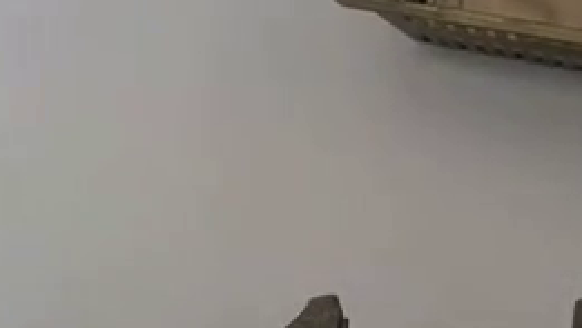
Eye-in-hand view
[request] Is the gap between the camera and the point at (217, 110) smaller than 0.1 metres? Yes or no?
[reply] No.
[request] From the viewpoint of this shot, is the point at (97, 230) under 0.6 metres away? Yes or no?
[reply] Yes.
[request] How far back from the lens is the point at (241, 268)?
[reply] About 0.273 metres.
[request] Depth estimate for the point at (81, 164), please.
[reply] Around 0.313 metres.
